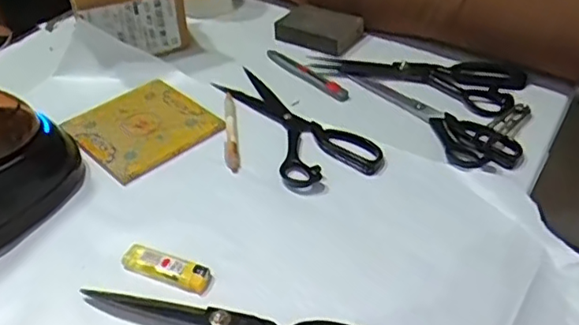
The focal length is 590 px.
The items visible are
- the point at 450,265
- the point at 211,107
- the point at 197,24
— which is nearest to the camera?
the point at 450,265

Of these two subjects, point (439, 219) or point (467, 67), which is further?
point (467, 67)

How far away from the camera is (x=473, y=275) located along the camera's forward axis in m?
0.48

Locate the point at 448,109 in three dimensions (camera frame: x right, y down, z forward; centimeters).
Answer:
(17.1, -5.7, 63.4)

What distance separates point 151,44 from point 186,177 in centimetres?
24.9

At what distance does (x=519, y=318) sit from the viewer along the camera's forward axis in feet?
1.49

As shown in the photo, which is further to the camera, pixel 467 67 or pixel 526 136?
pixel 467 67

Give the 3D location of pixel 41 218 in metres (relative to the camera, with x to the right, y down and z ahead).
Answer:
(-0.226, 0.051, 0.536)

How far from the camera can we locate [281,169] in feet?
1.86

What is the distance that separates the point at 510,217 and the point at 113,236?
0.35 metres

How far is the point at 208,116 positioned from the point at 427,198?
0.25 metres

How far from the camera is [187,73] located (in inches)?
28.03

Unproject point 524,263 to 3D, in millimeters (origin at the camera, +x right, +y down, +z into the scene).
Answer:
(196, 84, 490)

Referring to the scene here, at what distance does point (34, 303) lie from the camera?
469 mm

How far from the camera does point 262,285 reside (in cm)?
47.7

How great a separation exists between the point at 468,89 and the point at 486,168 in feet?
0.42

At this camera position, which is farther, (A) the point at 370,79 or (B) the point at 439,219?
(A) the point at 370,79

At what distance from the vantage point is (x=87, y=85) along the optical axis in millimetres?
724

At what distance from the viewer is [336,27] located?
777 mm

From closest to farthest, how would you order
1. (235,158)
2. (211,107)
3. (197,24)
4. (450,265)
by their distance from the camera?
(450,265)
(235,158)
(211,107)
(197,24)

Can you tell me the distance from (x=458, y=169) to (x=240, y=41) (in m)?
0.34

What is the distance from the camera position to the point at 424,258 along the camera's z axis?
490mm

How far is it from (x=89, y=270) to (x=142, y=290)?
0.05m
